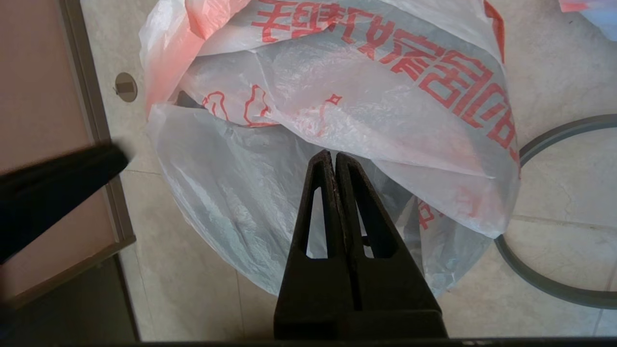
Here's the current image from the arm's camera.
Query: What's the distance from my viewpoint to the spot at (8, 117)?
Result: about 21 in
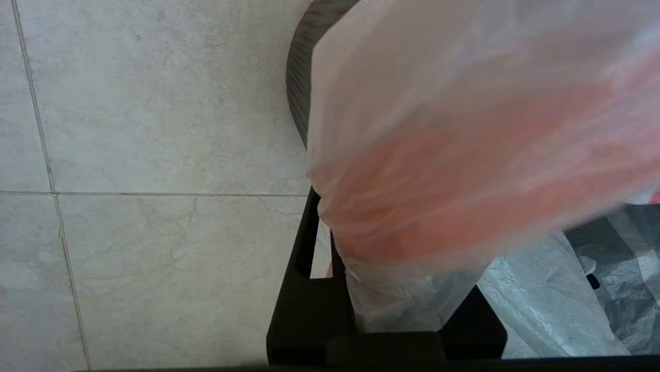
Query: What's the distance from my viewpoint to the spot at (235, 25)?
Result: about 11 in
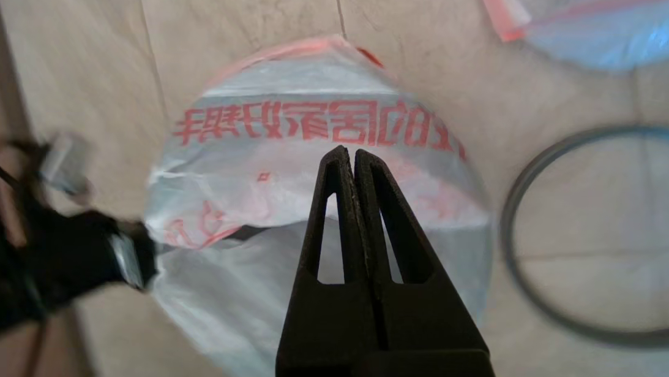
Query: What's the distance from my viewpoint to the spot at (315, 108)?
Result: about 9 in
